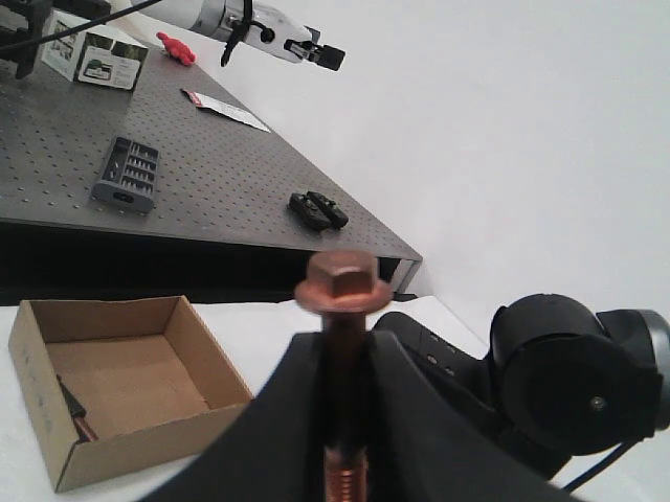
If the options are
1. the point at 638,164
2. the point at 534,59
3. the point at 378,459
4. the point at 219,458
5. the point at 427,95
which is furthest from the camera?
the point at 427,95

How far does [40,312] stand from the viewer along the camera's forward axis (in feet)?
1.42

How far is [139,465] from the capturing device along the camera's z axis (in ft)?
1.26

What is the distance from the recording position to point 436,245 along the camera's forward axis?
96.3cm

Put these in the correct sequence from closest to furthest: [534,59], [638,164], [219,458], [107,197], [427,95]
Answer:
[219,458], [107,197], [638,164], [534,59], [427,95]

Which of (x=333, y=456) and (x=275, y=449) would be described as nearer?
(x=275, y=449)

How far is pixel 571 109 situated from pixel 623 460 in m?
0.51

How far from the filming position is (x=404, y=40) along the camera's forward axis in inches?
40.89

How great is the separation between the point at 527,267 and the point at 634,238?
0.526 feet

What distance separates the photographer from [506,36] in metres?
0.88

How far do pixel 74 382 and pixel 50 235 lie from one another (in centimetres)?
16.5

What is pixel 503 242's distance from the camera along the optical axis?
0.86 m

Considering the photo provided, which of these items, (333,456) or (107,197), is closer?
(333,456)

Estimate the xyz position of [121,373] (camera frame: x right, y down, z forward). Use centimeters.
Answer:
(-18.9, 12.9, 46.1)

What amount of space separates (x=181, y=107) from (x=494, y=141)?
2.157 feet

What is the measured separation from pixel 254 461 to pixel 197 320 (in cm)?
44.9

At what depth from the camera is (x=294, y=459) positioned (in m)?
0.07

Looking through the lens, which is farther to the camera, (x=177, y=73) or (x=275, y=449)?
(x=177, y=73)

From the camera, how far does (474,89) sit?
918 mm

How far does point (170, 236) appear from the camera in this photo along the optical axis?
0.61 m

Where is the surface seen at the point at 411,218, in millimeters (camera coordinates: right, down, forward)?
(149, -21, 1007)

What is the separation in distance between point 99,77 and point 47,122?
274mm

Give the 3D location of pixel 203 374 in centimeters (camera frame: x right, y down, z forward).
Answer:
(-12.3, 13.6, 48.2)
